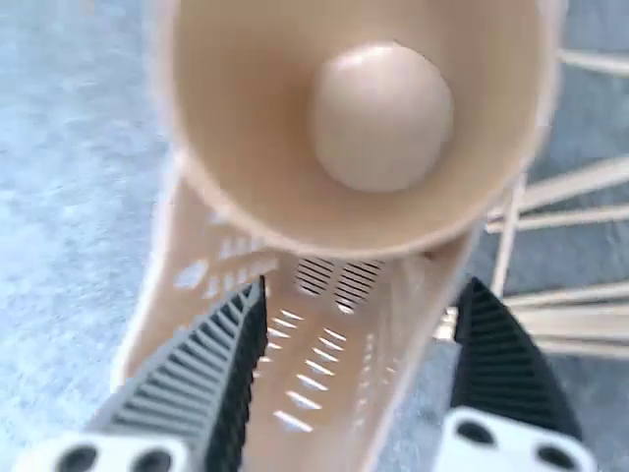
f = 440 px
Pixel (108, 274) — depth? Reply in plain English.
The distance between the camera and pixel (108, 274) comes out to 289 mm.
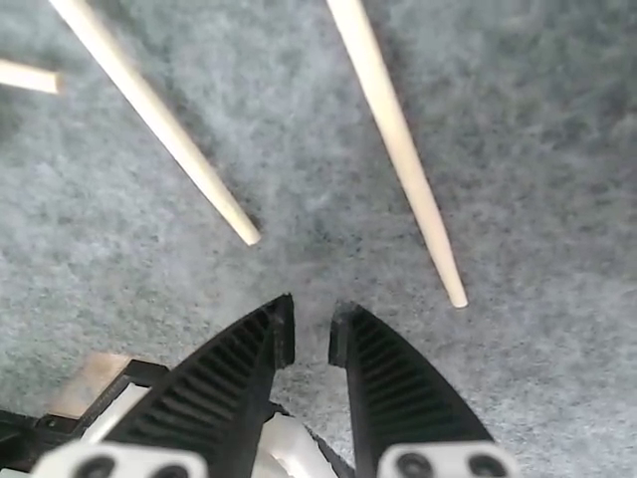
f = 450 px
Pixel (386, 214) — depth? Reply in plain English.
The distance between the camera and pixel (386, 214) comes out to 113 mm.
